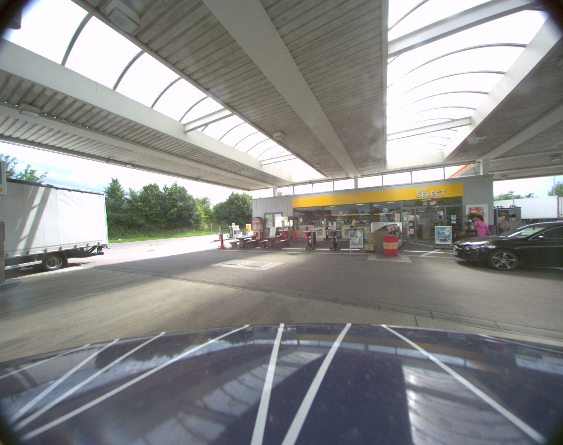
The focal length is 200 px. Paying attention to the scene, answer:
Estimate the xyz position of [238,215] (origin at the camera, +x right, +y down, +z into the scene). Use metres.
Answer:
(-9.53, -2.11, 42.96)

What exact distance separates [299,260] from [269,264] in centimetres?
168

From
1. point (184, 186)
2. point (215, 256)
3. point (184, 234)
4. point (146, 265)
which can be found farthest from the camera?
point (184, 186)

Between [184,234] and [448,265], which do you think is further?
[184,234]

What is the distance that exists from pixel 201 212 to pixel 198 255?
2525 centimetres

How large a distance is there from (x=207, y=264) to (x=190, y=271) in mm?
1399

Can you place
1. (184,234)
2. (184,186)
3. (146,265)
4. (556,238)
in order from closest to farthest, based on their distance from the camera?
(556,238) → (146,265) → (184,234) → (184,186)

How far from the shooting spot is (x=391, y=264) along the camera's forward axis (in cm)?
849

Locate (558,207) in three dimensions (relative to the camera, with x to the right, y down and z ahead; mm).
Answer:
(35158, -2229, 25238)

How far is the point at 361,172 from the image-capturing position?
1360 cm

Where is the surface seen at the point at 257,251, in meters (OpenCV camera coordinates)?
(-1.65, 1.77, 13.02)

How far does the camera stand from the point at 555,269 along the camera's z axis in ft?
17.9

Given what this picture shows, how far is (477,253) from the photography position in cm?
631

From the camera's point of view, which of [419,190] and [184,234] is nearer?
[419,190]

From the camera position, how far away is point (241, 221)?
42.5 meters

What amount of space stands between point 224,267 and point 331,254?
5.60 meters

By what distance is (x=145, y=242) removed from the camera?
2301cm

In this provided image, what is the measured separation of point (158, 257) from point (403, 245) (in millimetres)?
14737

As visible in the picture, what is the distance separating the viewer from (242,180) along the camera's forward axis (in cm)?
1434

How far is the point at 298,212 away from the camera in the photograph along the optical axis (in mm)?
19319

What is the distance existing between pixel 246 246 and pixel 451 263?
479 inches

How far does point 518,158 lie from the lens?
36.7 ft
